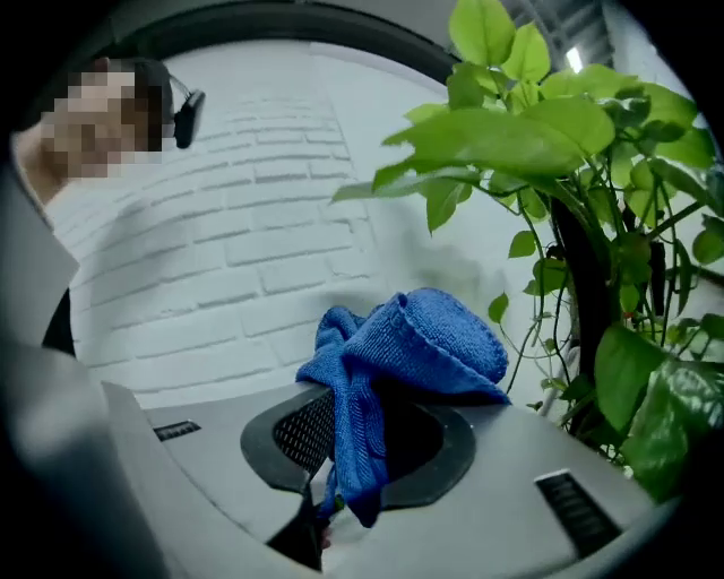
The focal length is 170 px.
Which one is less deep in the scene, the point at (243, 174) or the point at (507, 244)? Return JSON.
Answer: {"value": "point at (243, 174)"}
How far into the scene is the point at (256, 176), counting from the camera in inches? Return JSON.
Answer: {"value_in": 12.4}
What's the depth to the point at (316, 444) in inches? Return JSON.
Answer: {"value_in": 2.8}
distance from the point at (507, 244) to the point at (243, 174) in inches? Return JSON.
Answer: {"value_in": 39.1}
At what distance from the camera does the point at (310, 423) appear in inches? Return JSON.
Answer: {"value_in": 2.7}
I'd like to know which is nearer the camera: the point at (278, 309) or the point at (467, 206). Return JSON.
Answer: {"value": "point at (278, 309)"}
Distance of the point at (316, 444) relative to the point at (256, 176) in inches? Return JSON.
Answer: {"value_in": 18.7}
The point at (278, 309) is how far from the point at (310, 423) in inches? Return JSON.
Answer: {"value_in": 10.3}
